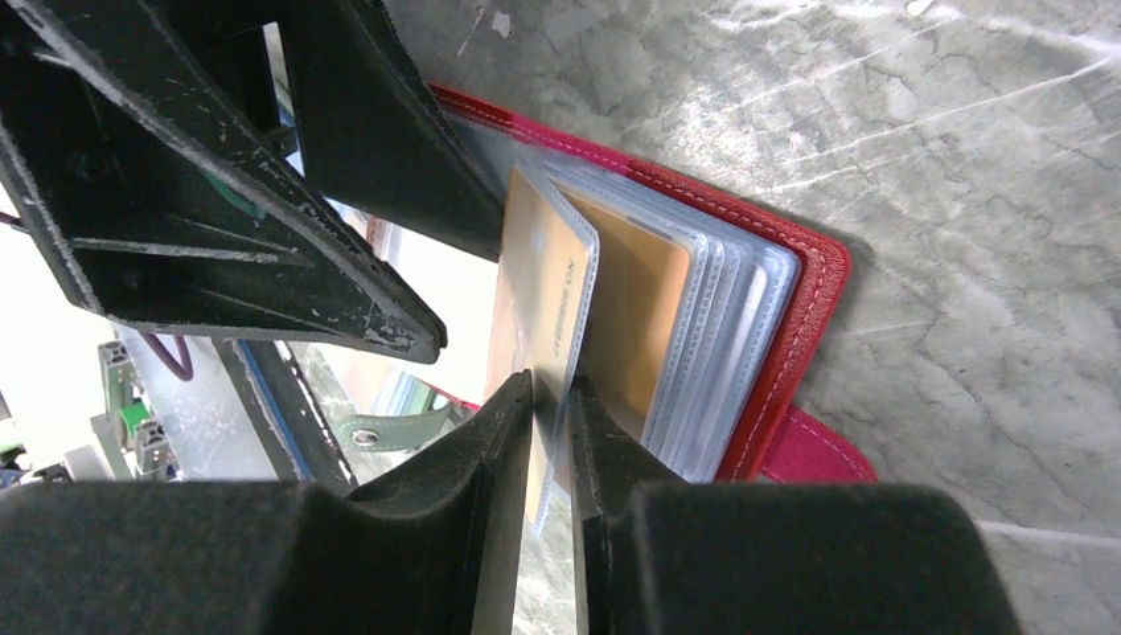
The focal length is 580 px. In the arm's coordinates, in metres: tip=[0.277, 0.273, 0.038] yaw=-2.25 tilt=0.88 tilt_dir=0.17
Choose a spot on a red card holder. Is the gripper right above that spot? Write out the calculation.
Red card holder: pixel (811, 455)
Where the gripper would land: (612, 357)
Gap right in the image ≈ 0.060 m
Gap up in the image ≈ -0.007 m
Image right, in the arm's axes = (cos(yaw), sin(yaw)) = (cos(-2.25), sin(-2.25)) = (-0.628, -0.778)
Image up, in the arm's axes = (-sin(yaw), cos(yaw)) = (0.778, -0.628)
Move = gap right * image right + gap up * image up = 0.060 * (-0.628, -0.778) + (-0.007) * (0.778, -0.628) = (-0.043, -0.042) m
New position = tip + move = (0.277, 0.273) + (-0.043, -0.042) = (0.234, 0.231) m
Distance to move = sqrt((-0.043)^2 + (-0.042)^2) = 0.060 m
Lined up (within 0.02 m)? 0.060 >= 0.02, so no
